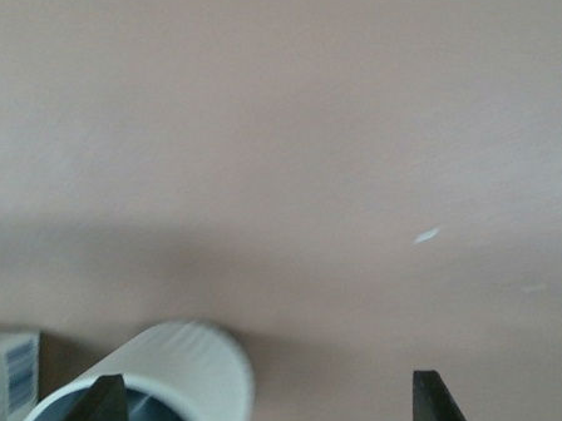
Please tell me the depth of the point at (306, 203) as seen from the camera.
269 millimeters
Would you say the point at (324, 36) sits under 450 millimeters away from the camera?
yep
How far into the scene is the point at (114, 216), counting from the camera?
287 millimeters
How far from the camera would you say the point at (211, 204) is?
281 millimeters
Looking at this photo, what's the depth of the point at (452, 168)?
260 millimeters
